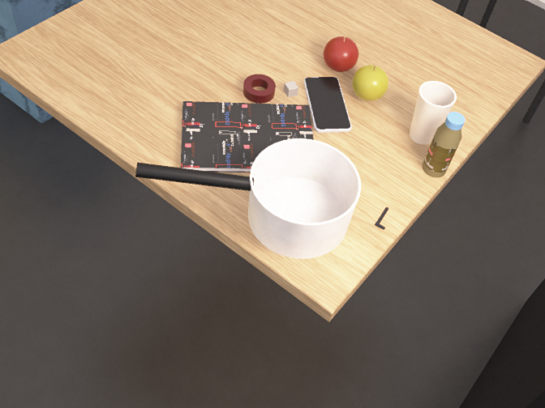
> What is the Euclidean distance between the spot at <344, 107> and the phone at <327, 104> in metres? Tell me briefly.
It's about 0.03 m.
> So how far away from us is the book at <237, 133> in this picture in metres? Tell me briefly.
Roughly 1.15 m.
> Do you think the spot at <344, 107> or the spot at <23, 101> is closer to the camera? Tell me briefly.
The spot at <344, 107>.
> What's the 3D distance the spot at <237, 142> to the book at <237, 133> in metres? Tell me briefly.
Looks like 0.02 m.
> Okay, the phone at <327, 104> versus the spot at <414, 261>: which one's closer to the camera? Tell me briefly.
The phone at <327, 104>, it seems.
